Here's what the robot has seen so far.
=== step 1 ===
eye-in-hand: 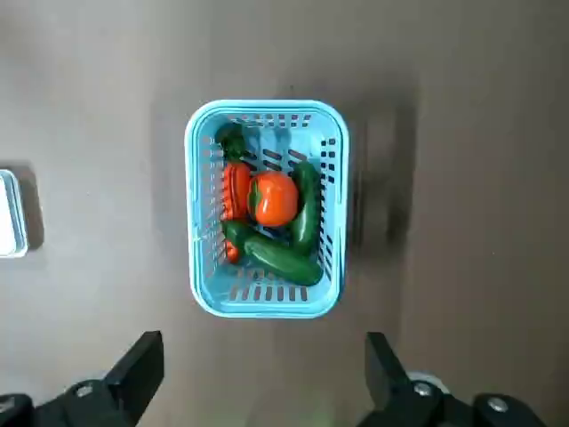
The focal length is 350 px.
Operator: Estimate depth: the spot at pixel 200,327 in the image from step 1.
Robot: 0.62 metres
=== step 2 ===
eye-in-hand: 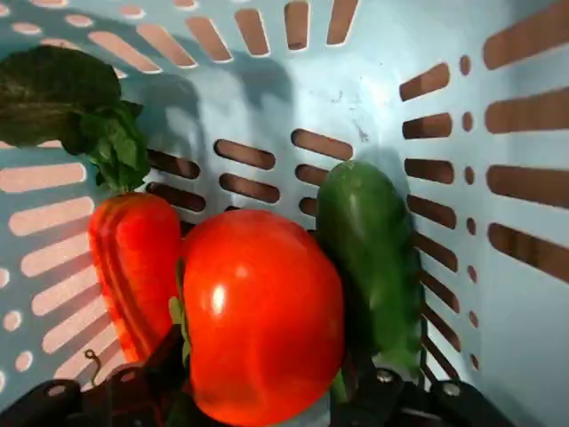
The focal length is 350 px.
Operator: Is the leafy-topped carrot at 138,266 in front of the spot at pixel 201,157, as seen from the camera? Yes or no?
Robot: Yes
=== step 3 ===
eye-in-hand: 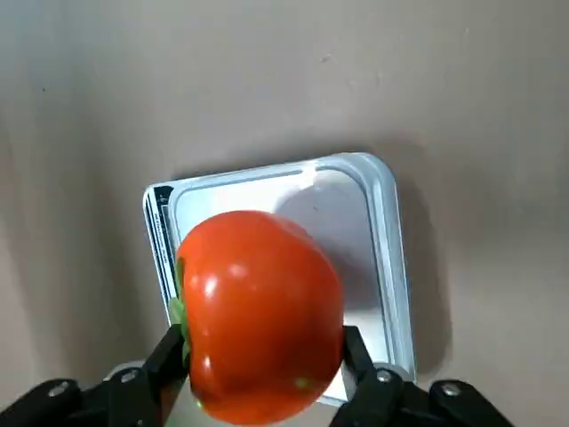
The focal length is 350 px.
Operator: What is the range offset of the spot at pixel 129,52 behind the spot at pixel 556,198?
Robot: 0.12 metres
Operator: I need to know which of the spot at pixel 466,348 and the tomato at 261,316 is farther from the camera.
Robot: The spot at pixel 466,348
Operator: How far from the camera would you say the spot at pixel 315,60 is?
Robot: 0.20 metres
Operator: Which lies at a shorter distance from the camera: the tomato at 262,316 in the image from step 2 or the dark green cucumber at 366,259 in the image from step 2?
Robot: The tomato
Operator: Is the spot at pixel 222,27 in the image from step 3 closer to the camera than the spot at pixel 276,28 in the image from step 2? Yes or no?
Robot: No
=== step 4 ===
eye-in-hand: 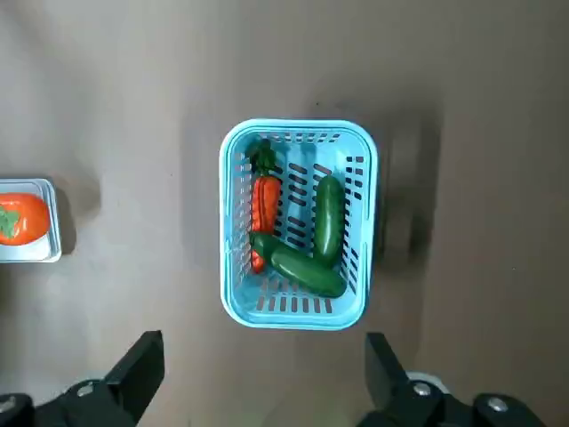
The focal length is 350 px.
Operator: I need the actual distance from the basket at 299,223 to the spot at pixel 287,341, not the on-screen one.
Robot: 0.22 metres
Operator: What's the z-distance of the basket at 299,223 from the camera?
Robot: 0.60 metres
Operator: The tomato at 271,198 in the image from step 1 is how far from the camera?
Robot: 0.50 metres
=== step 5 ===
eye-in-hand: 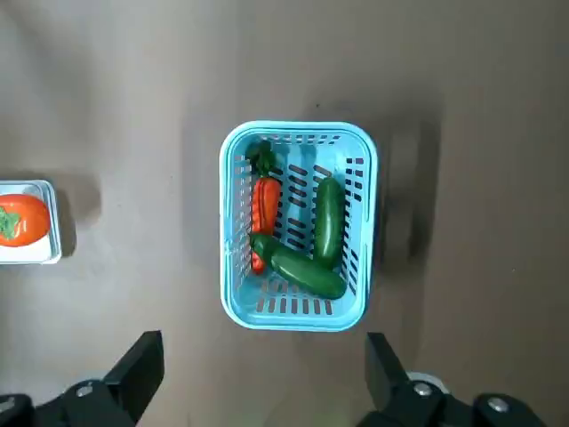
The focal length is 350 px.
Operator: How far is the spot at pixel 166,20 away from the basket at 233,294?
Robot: 0.45 metres
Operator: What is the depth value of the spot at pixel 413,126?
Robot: 0.56 metres
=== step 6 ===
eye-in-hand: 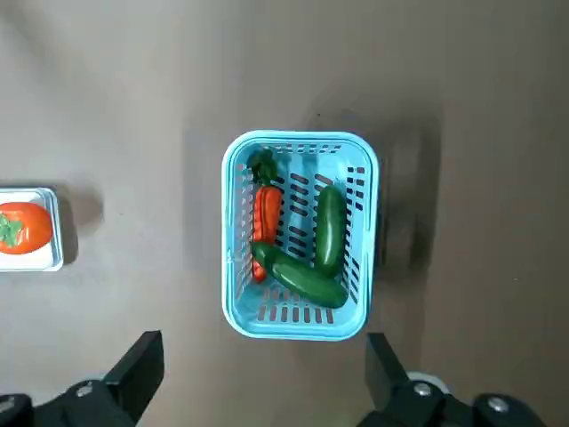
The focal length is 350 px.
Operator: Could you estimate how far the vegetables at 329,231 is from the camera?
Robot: 0.55 metres
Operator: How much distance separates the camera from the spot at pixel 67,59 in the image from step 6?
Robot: 0.57 metres
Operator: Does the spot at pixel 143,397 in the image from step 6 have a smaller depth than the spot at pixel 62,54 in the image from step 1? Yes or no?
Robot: Yes
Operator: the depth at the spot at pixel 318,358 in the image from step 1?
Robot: 0.63 metres
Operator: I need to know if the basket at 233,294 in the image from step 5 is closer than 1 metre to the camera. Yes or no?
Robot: Yes
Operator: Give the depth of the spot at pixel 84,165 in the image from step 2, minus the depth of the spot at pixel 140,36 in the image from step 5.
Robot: -0.39 metres
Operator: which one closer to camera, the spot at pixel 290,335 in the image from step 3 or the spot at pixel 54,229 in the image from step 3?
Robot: The spot at pixel 290,335 in the image from step 3
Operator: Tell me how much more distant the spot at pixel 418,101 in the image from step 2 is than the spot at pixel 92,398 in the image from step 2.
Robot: 0.04 metres
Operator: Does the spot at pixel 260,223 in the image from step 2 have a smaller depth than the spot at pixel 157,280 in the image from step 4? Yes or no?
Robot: Yes
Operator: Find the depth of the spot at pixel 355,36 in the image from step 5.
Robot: 0.54 metres
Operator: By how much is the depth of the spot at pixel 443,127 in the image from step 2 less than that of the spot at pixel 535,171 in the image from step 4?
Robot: 0.44 metres
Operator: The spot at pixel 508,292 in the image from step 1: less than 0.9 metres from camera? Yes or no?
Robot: Yes
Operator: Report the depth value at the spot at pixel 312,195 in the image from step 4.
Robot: 0.59 metres
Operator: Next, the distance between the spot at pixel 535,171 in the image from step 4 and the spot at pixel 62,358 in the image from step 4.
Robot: 0.92 metres
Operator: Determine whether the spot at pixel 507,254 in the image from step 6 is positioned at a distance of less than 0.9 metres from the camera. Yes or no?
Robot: Yes
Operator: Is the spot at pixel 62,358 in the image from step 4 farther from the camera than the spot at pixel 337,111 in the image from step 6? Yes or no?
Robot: Yes
